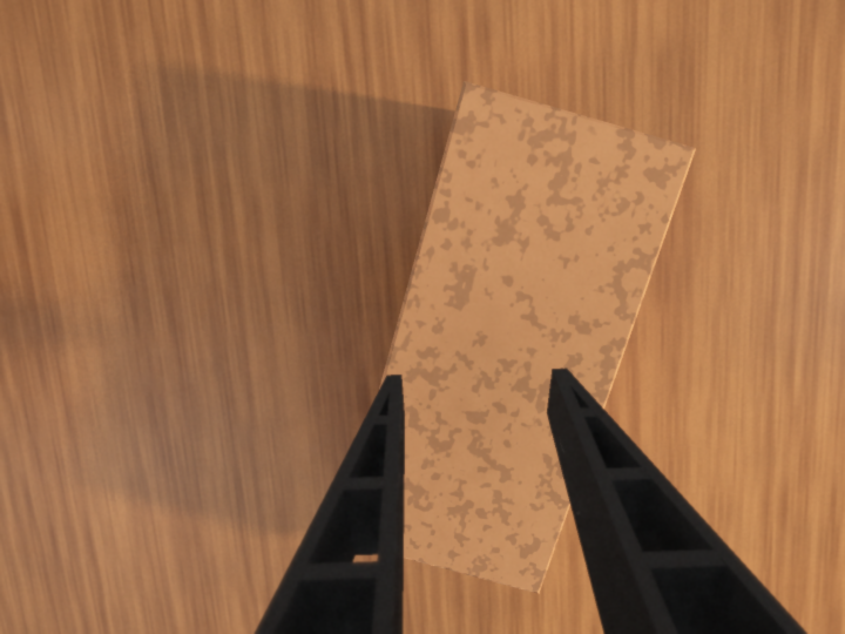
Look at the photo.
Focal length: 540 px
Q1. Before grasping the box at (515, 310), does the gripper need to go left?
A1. No.

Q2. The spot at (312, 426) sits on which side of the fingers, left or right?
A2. left

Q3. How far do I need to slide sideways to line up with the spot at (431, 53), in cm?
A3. 0.8 to the left

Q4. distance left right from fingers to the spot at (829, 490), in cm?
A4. 11.9 to the right

